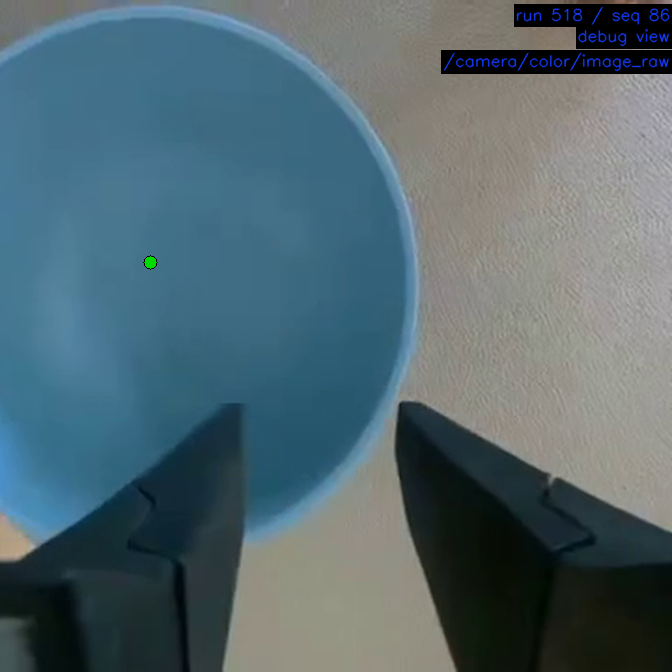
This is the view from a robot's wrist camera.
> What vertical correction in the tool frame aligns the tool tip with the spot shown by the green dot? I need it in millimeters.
Target offset 5 mm up.
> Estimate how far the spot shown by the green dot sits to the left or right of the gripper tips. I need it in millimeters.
Estimate: 54 mm left.
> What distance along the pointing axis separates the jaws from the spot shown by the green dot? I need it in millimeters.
109 mm more.
